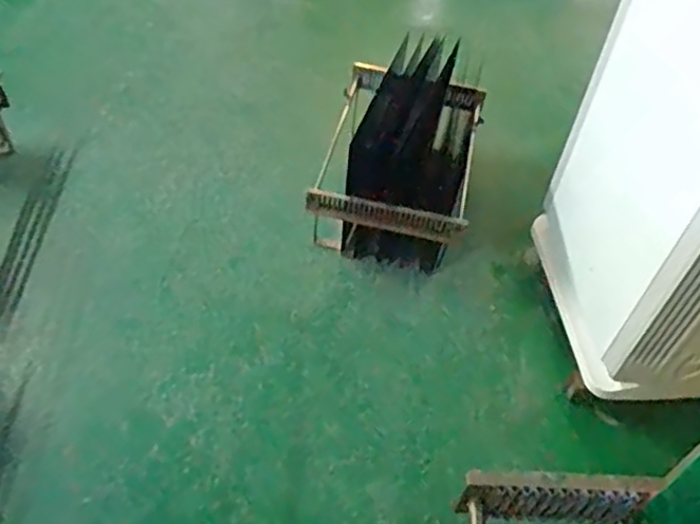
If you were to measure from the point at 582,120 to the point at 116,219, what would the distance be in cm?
136.2

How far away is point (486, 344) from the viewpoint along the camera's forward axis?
1744mm

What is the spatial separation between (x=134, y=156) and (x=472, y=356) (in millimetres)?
1296

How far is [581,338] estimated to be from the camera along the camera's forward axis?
1638 millimetres

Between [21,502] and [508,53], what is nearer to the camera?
[21,502]

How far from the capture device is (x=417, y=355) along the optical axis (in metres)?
1.707

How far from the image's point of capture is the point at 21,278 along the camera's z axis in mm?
1789

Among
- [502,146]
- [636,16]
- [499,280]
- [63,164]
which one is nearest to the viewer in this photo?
[636,16]

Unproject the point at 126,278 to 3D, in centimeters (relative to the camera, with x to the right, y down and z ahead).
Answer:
(-64.4, 4.7, 188.2)

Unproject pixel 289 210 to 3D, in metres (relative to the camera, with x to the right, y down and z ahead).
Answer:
(-0.189, -0.159, 2.032)

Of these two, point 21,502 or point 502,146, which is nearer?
point 21,502

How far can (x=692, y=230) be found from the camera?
1.171 metres

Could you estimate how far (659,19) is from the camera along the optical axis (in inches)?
53.21

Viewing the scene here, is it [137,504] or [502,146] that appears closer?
[137,504]

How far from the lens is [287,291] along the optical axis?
6.083 feet

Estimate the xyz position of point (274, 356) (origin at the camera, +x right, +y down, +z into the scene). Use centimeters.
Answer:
(-19.7, 24.7, 170.4)

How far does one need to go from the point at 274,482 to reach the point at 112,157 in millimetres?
1253

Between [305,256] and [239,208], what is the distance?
300mm

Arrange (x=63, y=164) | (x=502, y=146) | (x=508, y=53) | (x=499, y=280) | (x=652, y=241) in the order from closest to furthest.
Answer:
1. (x=652, y=241)
2. (x=499, y=280)
3. (x=63, y=164)
4. (x=502, y=146)
5. (x=508, y=53)

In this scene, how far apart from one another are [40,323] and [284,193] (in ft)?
2.651

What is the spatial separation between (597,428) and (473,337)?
37.8cm

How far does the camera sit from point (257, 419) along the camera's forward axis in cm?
157.3

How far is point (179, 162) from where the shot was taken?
220.5cm
